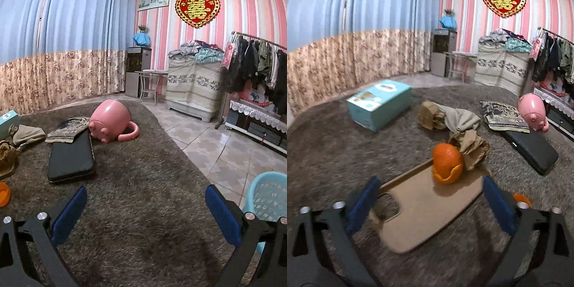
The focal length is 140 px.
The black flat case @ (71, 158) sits 0.21 metres from the camera.
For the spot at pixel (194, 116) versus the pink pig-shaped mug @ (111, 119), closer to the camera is the pink pig-shaped mug @ (111, 119).
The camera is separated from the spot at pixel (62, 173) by 0.18 metres.
